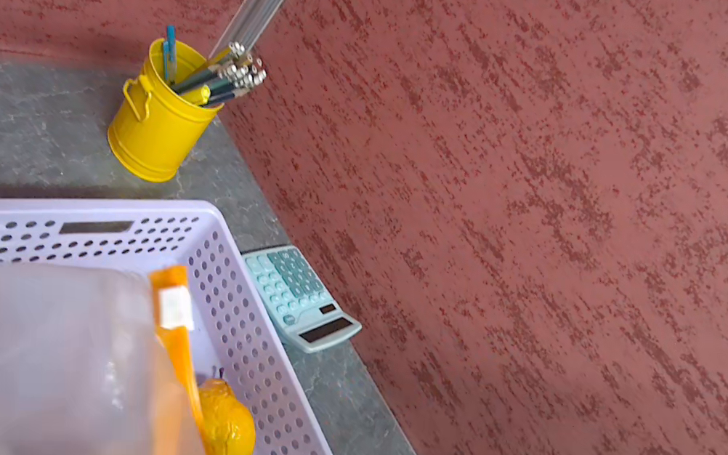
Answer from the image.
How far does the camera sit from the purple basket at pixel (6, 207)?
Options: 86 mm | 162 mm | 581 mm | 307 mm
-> 307 mm
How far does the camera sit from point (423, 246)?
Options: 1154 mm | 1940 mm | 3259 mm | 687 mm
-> 687 mm
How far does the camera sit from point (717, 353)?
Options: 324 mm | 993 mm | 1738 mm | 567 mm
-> 567 mm
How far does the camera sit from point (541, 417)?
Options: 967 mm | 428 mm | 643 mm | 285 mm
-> 643 mm
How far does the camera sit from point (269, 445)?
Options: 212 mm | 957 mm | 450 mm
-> 450 mm
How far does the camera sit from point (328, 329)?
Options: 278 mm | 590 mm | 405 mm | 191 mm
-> 590 mm
